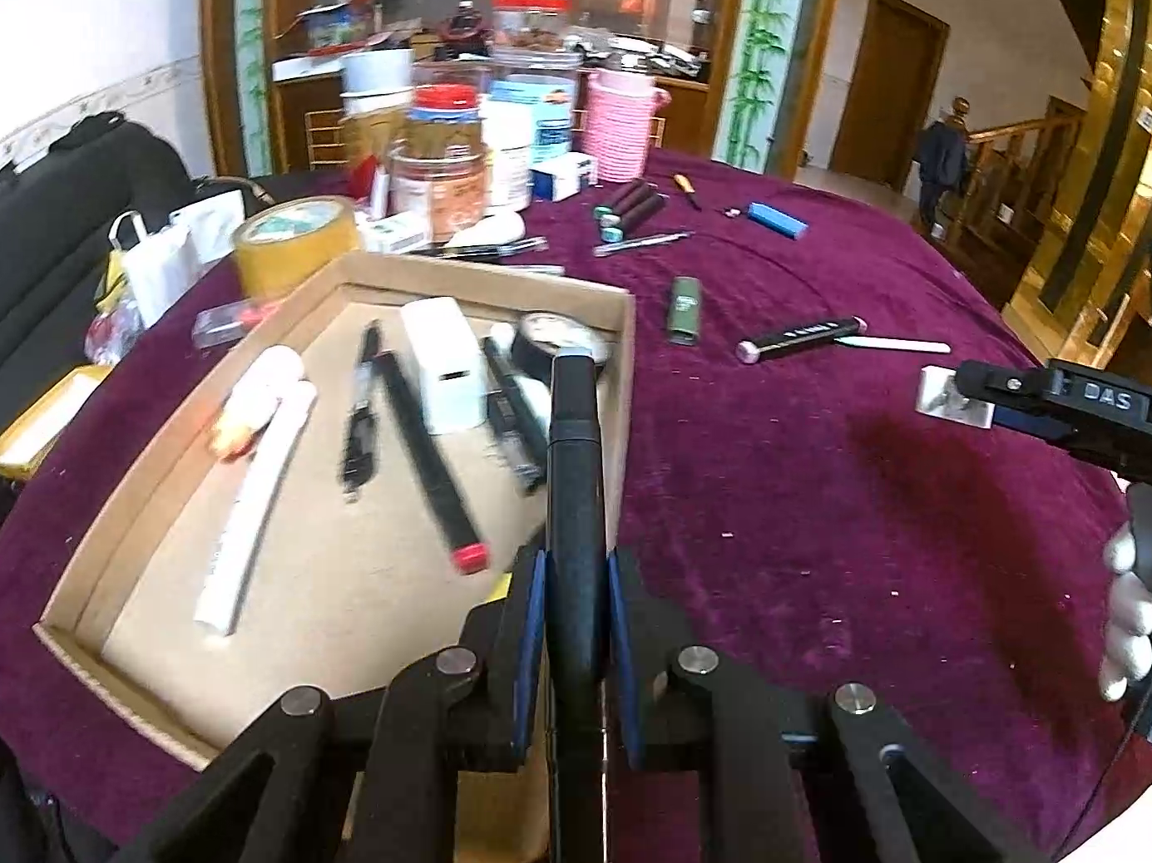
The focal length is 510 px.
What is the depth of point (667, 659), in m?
0.078
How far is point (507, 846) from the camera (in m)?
0.121
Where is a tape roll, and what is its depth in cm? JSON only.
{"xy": [297, 245], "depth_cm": 31.3}
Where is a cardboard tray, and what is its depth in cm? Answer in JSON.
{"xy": [164, 482], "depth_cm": 18.5}
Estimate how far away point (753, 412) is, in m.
0.299
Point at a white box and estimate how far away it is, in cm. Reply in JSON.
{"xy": [444, 364], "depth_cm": 22.7}
